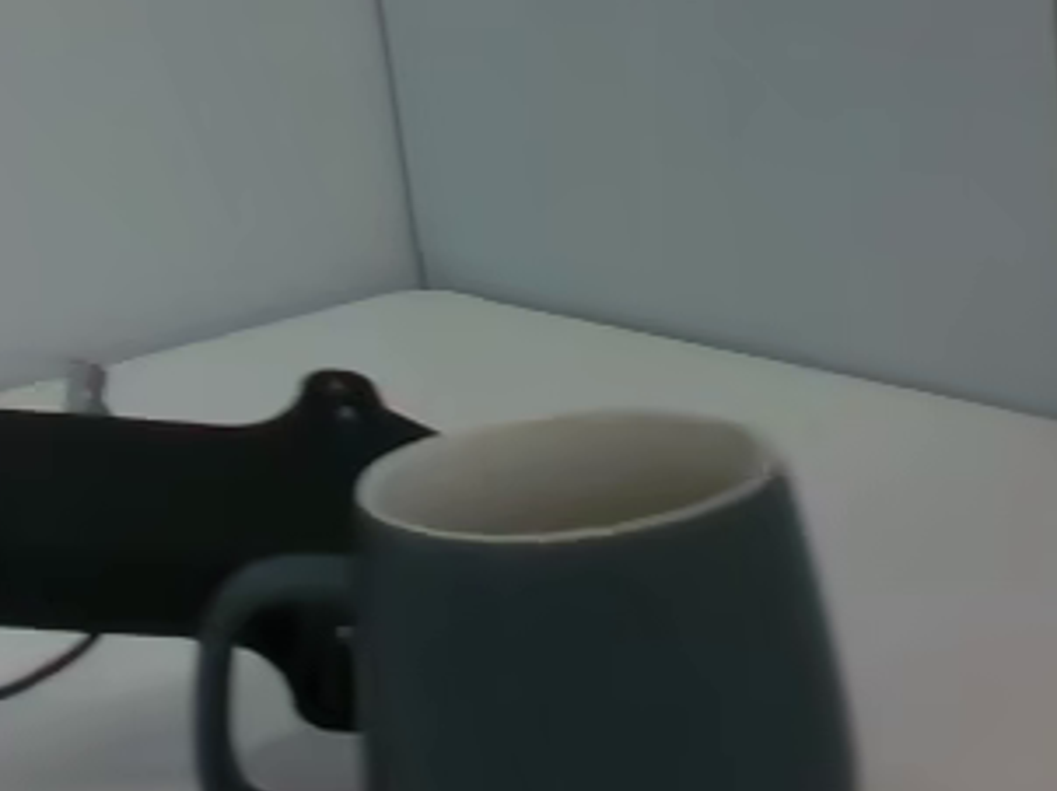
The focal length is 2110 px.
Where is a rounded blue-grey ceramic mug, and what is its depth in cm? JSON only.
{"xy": [607, 747], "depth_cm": 37.9}
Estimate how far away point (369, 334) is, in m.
0.93
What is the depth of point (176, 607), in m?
0.46
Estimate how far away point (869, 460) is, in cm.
67.1
